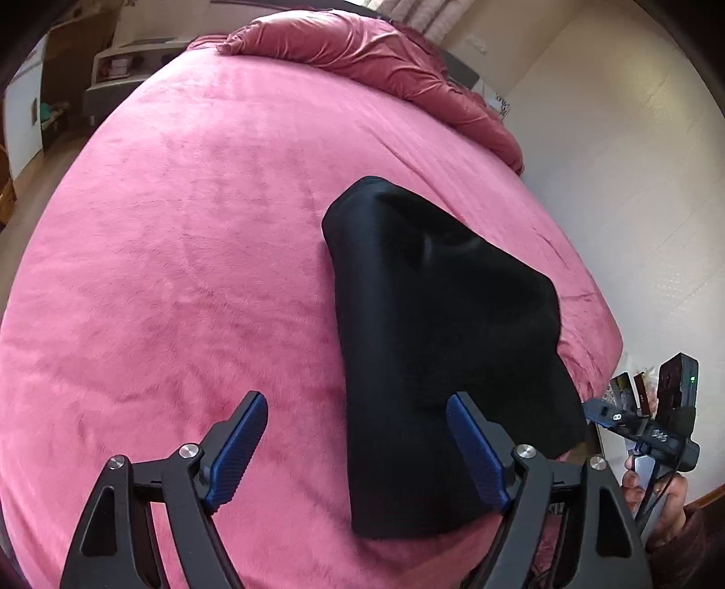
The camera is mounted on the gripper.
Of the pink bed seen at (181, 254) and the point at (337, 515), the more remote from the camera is the pink bed seen at (181, 254).
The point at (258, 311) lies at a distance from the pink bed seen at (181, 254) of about 0.079m.
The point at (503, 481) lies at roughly 0.060m from the camera.
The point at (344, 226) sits 0.203m from the camera.
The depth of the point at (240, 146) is 0.273m.
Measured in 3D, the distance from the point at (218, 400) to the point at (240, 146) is 0.291m.
